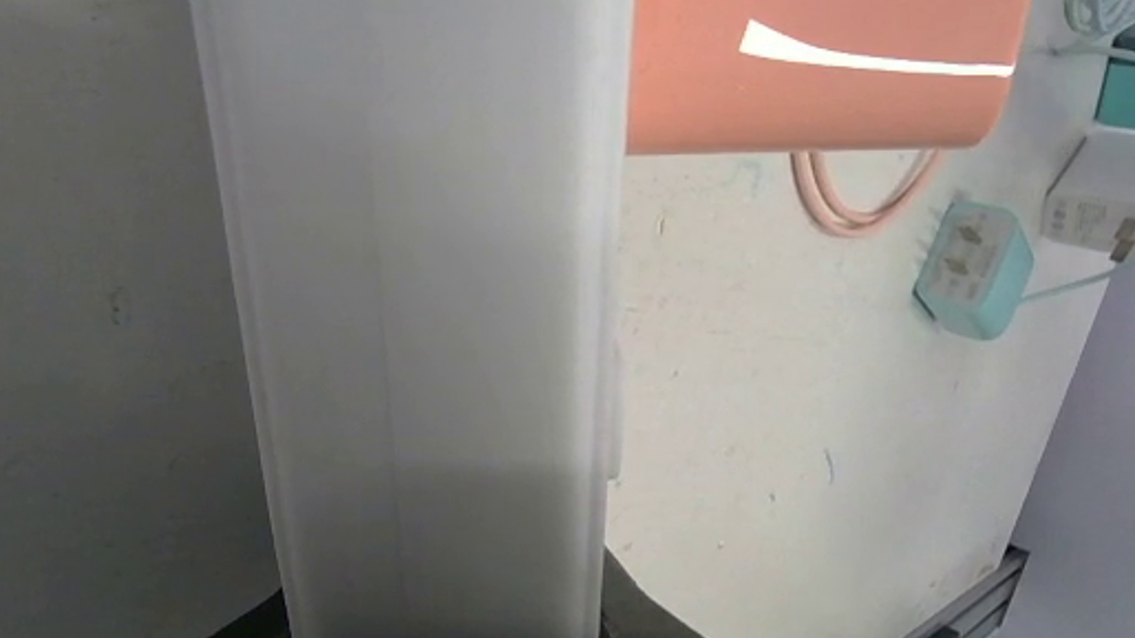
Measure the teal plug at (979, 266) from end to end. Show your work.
Actual size ≈ 4.8 cm
Edges: (953, 329), (1003, 209)
Size in pixels = √((1003 - 953)² + (329 - 209)²) = 130 px
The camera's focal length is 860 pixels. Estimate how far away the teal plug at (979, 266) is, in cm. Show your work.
Distance = focal length × actual size / size in pixels = 860 × 4.8 / 130 = 31.8 cm
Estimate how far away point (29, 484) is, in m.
0.113
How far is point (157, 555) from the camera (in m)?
0.131
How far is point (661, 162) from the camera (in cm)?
19.1
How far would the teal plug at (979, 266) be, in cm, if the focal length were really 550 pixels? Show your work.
Distance = focal length × actual size / size in pixels = 550 × 4.8 / 130 = 20.3 cm
